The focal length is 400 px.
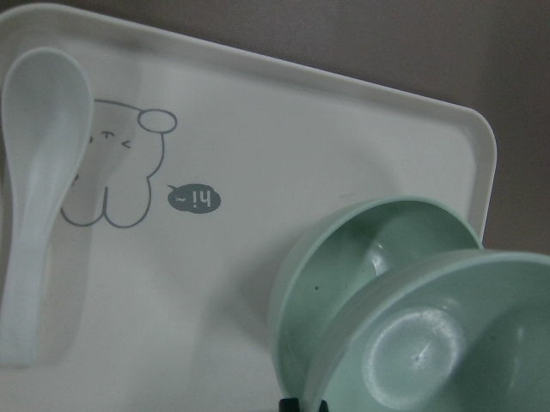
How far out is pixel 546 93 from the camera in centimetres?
30.7

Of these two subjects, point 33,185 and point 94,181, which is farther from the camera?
point 94,181

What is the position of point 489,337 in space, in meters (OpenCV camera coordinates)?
(0.109, 0.066, 0.203)

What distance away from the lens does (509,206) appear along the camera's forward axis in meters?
0.307

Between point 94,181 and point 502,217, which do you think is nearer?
point 94,181

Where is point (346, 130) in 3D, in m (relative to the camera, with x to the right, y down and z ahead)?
(0.044, -0.048, 0.246)

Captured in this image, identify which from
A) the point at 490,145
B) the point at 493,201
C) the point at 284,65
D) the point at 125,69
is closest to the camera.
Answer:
the point at 125,69

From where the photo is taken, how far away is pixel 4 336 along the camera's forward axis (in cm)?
17.8

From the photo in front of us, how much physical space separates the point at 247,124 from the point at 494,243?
0.215 meters

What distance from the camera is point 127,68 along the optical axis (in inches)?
7.73

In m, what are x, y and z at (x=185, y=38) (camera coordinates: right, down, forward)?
(-0.045, -0.085, 0.199)

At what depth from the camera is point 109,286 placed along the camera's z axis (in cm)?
20.6

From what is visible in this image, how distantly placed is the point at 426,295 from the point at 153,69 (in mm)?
177

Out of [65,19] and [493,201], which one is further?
[493,201]

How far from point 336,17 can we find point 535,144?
19.3cm

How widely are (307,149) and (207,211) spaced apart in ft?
0.228

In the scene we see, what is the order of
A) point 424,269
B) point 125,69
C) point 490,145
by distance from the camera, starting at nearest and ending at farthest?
point 424,269 → point 125,69 → point 490,145

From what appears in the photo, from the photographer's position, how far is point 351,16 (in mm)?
238

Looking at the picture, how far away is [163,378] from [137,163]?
0.393 ft

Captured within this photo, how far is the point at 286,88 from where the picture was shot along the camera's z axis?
228 mm

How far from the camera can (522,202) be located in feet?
1.023

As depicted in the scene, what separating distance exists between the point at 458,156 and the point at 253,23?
0.548 feet

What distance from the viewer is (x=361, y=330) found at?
0.157 metres
